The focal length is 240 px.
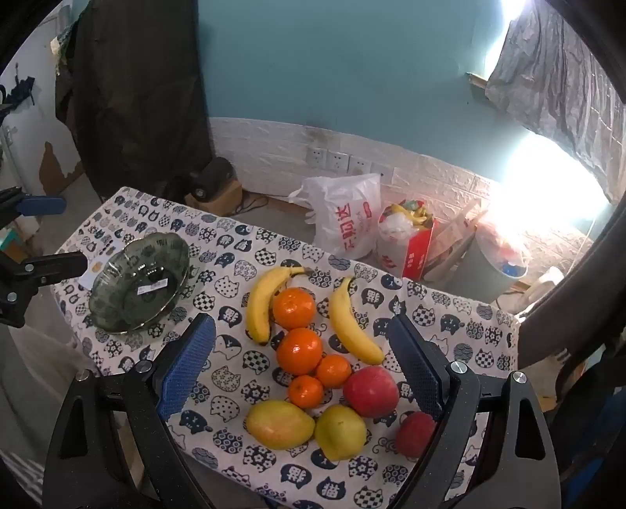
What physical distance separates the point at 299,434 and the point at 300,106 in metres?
0.912

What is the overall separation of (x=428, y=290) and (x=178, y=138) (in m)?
1.036

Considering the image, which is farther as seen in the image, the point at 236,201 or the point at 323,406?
the point at 236,201

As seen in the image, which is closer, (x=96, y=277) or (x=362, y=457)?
(x=362, y=457)

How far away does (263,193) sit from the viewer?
1133mm

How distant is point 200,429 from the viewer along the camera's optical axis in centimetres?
23.9

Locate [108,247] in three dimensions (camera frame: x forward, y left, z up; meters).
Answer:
(0.477, 0.503, 0.016)

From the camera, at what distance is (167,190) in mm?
912

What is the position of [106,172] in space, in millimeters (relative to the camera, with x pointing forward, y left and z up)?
(698, 797, 328)

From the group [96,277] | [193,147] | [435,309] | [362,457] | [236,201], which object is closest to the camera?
[362,457]

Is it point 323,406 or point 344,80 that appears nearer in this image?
point 323,406

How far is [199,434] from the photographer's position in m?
0.233

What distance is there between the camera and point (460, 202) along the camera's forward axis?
72.5cm

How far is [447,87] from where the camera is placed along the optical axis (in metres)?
0.489

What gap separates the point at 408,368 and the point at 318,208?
2.520ft

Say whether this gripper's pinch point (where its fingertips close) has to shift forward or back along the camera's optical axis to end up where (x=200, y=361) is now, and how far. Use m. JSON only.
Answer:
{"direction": "back", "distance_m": 0.034}

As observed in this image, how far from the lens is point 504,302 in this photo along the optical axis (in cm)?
76.4

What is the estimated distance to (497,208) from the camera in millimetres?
631

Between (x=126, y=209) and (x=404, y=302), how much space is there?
0.753 m

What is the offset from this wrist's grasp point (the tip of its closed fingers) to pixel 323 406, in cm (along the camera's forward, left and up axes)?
(15.9, -2.8, -17.8)

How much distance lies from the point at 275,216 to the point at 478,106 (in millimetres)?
939

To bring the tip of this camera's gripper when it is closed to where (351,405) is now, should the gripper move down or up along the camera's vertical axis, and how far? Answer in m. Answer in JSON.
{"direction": "down", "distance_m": 0.156}

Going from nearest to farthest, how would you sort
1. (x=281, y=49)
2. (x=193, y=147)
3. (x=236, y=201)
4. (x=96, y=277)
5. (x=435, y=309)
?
(x=435, y=309)
(x=96, y=277)
(x=281, y=49)
(x=193, y=147)
(x=236, y=201)

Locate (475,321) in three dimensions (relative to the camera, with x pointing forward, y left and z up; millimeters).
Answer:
(334, -306, -119)

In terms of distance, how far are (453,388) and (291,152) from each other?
3.173 feet

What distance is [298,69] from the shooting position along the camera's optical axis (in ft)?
2.136

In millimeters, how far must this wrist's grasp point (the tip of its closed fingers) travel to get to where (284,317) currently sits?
217
